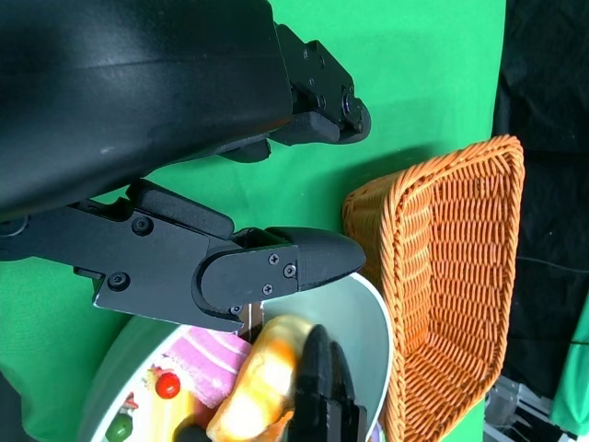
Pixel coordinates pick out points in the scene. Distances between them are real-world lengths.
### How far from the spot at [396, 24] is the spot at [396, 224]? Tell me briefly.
Approximately 7.7 inches.

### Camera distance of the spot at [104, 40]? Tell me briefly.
The camera is 2.7 inches from the spot at [104, 40].

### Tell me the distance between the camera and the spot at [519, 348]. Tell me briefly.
Roughly 34.9 inches from the viewpoint.

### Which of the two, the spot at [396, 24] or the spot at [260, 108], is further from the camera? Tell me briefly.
The spot at [396, 24], I'd say.

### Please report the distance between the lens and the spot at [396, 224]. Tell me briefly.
The depth is 9.9 inches.

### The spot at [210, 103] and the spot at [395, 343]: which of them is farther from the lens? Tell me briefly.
The spot at [395, 343].

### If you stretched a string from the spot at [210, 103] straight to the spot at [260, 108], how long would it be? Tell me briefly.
~0.6 inches

